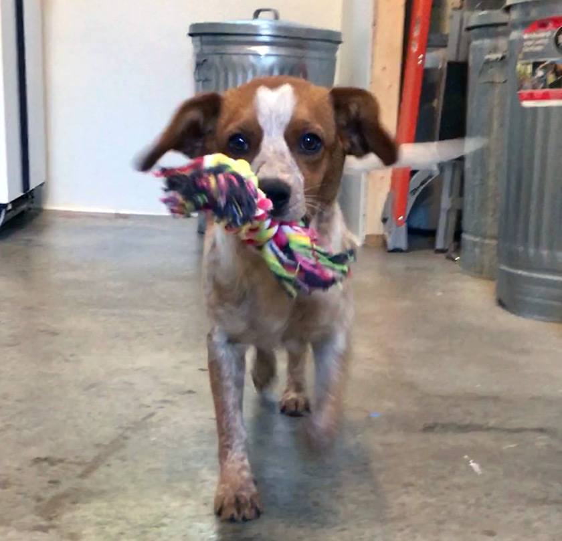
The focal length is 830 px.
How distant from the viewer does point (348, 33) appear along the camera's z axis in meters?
4.65

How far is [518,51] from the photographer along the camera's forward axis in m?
2.85

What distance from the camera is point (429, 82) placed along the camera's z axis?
420 cm

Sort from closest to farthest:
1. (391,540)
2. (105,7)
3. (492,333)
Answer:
(391,540)
(492,333)
(105,7)

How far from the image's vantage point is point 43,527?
1467 millimetres

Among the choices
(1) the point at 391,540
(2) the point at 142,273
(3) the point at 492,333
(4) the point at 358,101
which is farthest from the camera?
(2) the point at 142,273

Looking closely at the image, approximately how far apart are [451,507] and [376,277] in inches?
76.5

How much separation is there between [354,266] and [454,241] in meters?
0.69

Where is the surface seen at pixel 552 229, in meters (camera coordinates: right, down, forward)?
(0.94, -0.14, 2.84)

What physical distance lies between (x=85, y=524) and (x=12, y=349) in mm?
1085

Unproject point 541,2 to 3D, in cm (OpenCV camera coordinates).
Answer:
(85, -88, 270)

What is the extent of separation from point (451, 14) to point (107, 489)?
121 inches

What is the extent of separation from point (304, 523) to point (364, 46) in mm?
3029

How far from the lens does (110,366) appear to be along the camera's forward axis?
2340 millimetres

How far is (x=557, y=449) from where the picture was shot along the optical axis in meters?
1.84

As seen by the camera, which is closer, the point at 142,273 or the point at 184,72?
the point at 142,273

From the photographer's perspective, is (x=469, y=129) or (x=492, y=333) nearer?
(x=492, y=333)

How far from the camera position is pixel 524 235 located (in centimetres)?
293

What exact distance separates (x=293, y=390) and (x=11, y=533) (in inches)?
32.3

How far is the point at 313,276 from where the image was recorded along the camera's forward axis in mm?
1451

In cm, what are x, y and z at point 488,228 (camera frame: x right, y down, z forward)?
(87, -18, 347)

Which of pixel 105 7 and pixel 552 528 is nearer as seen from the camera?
pixel 552 528

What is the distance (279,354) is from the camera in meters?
2.49
